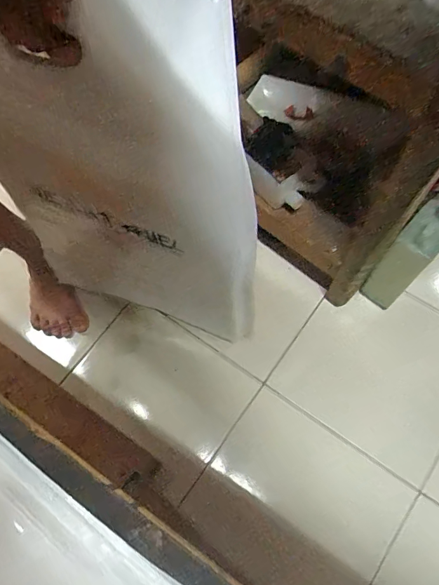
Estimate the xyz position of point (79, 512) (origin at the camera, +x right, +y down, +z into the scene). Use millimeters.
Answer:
(-74, 116, 199)

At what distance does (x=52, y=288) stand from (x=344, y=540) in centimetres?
65.1

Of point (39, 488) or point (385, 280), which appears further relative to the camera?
point (385, 280)

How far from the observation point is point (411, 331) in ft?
2.278

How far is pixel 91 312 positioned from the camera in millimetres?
755

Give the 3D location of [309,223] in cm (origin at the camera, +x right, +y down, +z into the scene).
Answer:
(14.1, -10.7, 63.2)

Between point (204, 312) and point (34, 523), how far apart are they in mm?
455

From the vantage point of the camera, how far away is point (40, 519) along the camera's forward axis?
193mm

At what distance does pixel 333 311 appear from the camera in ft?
2.675

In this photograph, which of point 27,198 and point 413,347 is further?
point 413,347

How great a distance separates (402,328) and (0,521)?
0.683 m

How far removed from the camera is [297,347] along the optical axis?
93.9 centimetres

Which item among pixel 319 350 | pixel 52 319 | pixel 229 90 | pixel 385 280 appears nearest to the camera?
pixel 229 90

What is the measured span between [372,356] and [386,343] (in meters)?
0.044

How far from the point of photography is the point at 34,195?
20.68 inches

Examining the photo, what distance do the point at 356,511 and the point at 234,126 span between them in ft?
1.852

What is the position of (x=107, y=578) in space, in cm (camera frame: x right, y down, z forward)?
(-5.4, 13.9, 18.1)

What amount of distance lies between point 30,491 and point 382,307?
0.649 m

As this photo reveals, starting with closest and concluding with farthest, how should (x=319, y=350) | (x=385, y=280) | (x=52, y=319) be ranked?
(x=385, y=280)
(x=52, y=319)
(x=319, y=350)

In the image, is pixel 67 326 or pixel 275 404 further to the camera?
pixel 67 326

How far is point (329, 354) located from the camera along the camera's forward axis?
2.855 ft

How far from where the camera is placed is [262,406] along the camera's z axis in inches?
26.54

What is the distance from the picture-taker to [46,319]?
734 millimetres
